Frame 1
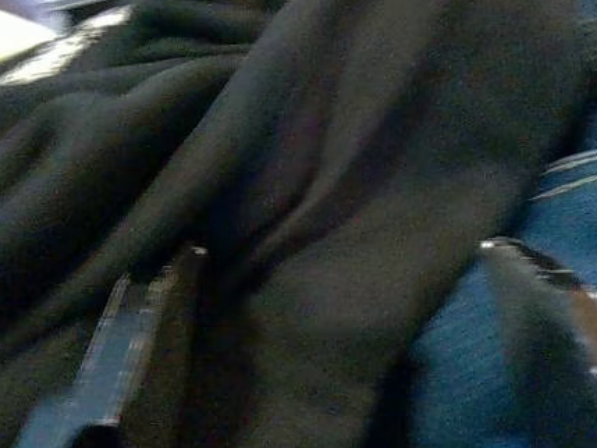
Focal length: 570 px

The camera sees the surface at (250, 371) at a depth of 10 cm.
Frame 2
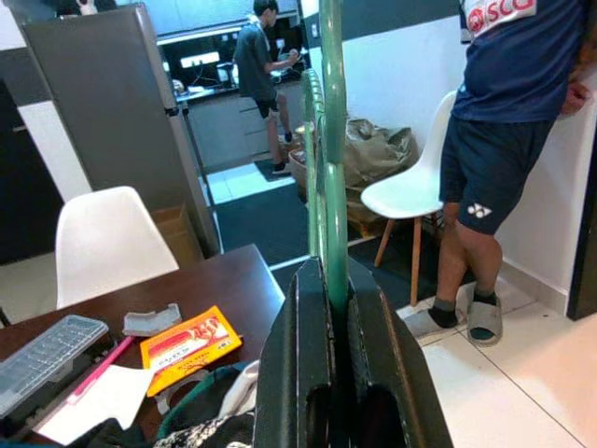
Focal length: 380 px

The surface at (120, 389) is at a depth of 48 cm.
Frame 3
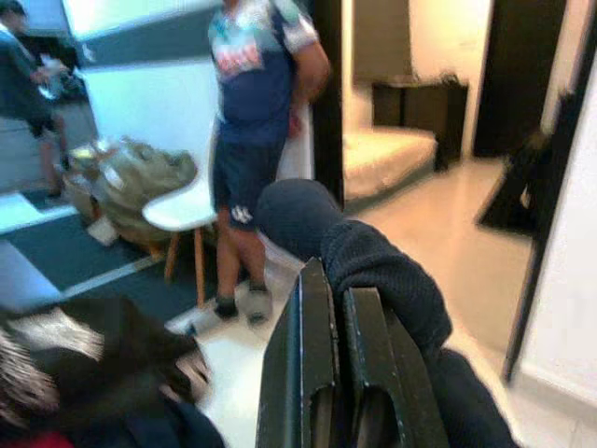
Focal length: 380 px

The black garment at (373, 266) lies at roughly 9 cm from the camera.
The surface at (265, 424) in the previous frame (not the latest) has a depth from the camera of 6 cm.
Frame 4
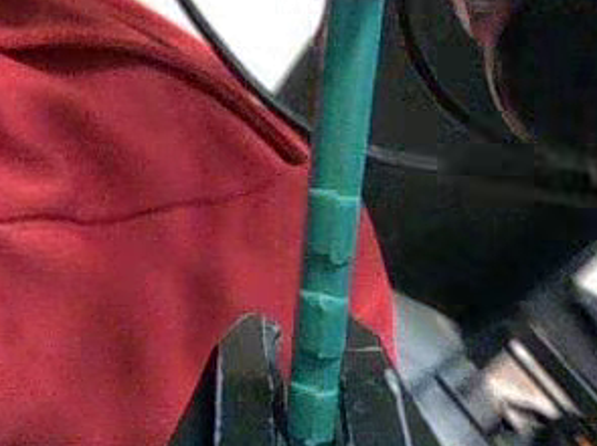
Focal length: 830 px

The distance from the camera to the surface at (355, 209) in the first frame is 11 cm.
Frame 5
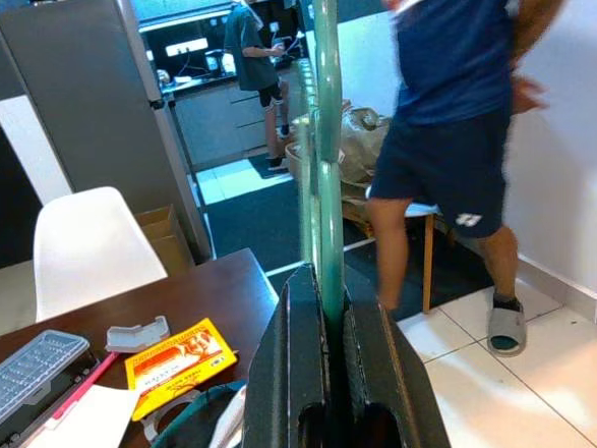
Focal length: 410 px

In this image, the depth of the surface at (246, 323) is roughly 56 cm.
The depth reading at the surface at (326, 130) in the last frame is 8 cm.
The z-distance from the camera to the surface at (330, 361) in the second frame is 7 cm.
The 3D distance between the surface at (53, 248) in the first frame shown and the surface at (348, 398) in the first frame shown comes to 6 cm.
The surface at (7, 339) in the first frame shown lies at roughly 9 cm from the camera.
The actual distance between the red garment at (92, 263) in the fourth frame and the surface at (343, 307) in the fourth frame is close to 13 cm.
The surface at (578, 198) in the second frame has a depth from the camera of 119 cm.
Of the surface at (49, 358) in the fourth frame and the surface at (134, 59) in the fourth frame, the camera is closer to the surface at (49, 358) in the fourth frame.
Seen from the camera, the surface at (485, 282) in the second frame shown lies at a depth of 135 cm.
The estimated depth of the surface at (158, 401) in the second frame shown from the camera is 44 cm.
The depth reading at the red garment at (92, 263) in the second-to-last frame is 19 cm.
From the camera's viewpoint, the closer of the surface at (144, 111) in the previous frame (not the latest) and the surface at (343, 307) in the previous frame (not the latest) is the surface at (343, 307) in the previous frame (not the latest).
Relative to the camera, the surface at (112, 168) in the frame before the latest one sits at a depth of 22 cm.
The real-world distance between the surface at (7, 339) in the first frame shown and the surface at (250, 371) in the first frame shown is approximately 4 cm.
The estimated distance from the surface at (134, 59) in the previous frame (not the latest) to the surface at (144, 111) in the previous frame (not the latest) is 2 cm.
